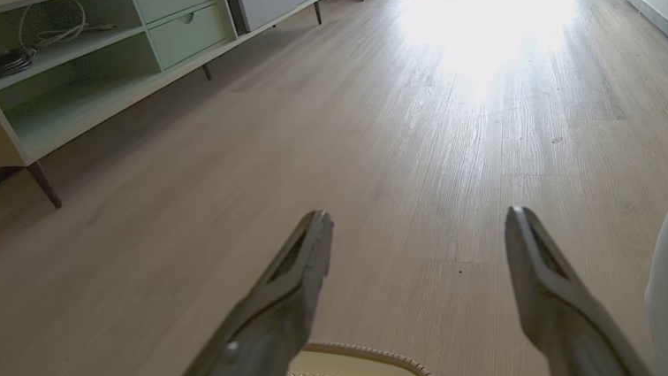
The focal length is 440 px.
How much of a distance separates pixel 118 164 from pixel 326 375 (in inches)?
47.59

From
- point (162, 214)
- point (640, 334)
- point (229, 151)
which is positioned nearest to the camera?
point (640, 334)

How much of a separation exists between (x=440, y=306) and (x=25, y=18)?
1.46 meters

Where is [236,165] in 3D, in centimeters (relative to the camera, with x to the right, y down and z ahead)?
(-27.0, -6.6, 130.8)

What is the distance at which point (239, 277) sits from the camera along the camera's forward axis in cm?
91.0

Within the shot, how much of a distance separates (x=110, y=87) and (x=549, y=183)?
1.37m

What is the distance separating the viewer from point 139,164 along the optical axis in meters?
1.45

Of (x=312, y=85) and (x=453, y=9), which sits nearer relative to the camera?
(x=312, y=85)

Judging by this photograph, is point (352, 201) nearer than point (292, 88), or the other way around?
point (352, 201)

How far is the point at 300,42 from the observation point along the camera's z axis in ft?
7.79

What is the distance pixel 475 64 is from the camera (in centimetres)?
163.9

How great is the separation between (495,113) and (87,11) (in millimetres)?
1337

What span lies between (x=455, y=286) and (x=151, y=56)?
4.202ft

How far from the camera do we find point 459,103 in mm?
1372

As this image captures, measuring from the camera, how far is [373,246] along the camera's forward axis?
0.90 meters

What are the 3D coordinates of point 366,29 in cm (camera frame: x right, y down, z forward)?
(17.7, -88.4, 238.9)

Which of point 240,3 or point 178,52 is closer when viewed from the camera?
point 178,52

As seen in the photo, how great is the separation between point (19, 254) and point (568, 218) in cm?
124.4

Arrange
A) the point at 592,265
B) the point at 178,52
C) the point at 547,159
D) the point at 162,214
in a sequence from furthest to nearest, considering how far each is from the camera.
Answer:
the point at 178,52
the point at 162,214
the point at 547,159
the point at 592,265

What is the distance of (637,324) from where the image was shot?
1.976ft

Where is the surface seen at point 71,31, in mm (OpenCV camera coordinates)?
(-788, -478, 1427)

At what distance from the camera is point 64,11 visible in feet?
4.76

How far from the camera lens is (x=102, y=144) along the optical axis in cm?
164.7
